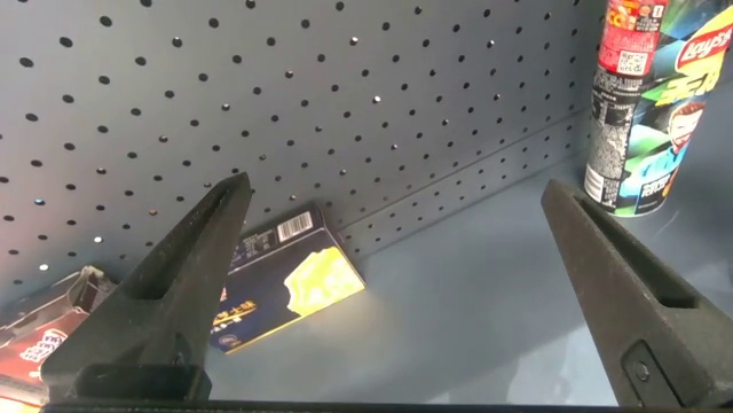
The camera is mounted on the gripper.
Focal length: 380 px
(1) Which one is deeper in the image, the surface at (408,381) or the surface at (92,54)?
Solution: the surface at (408,381)
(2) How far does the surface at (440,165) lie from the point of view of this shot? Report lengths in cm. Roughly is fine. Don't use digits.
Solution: thirty-six centimetres
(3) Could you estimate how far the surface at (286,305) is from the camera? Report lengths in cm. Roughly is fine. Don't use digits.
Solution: thirty-seven centimetres
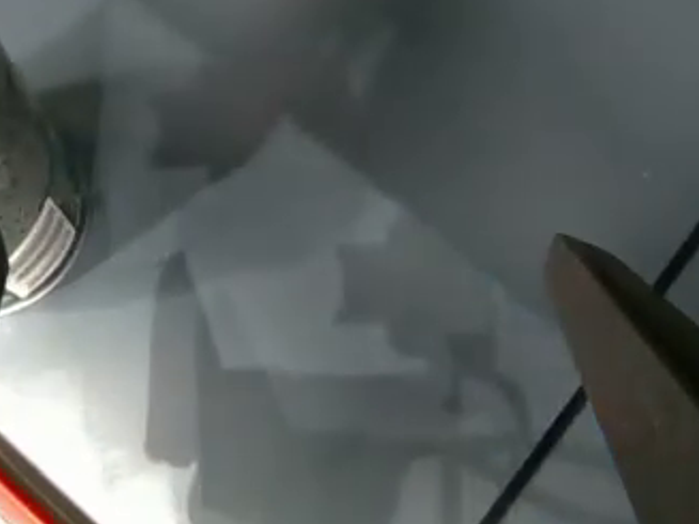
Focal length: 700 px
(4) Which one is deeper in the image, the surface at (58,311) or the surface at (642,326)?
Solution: the surface at (58,311)
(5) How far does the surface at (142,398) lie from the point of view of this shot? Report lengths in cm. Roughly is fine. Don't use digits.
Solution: twenty-two centimetres
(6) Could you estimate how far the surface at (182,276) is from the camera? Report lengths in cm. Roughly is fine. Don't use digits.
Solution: twenty-three centimetres
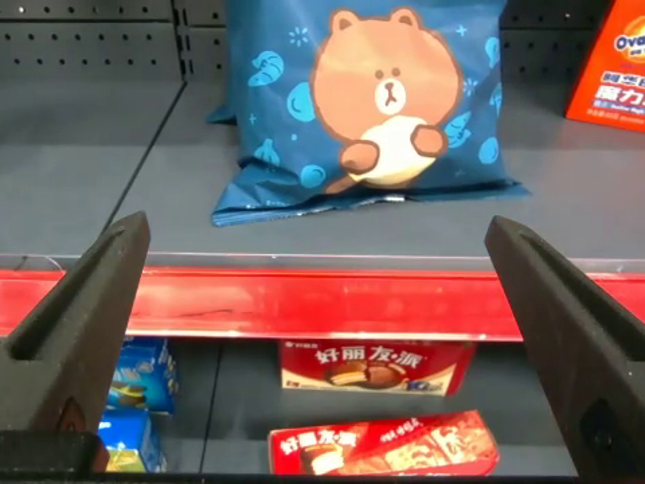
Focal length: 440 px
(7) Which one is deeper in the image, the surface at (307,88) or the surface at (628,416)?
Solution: the surface at (307,88)
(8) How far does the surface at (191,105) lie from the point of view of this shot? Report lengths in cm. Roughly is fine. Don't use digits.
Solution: forty-two centimetres
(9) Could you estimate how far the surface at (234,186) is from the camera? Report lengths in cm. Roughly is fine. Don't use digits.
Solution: thirty centimetres
